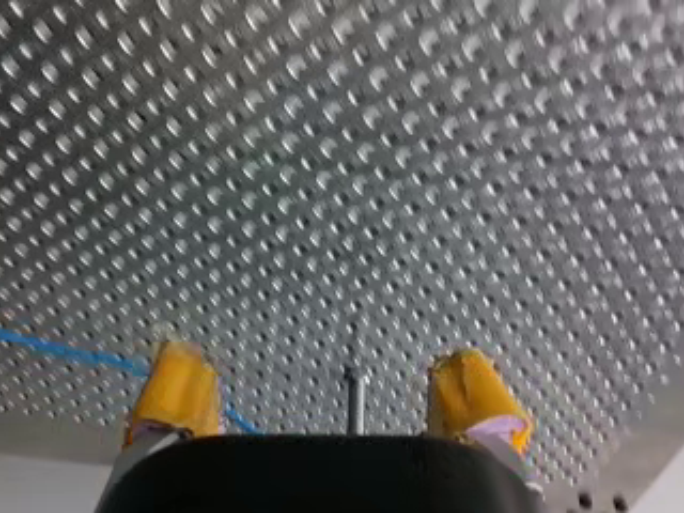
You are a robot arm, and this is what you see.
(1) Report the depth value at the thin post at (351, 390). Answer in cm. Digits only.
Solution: 44.7
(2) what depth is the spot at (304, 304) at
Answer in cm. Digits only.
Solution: 41.3
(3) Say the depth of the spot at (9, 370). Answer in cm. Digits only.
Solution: 47.1
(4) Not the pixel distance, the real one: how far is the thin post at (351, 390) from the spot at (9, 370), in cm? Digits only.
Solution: 25.7
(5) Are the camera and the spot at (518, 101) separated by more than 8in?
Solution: yes
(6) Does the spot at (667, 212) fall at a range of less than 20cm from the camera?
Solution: no
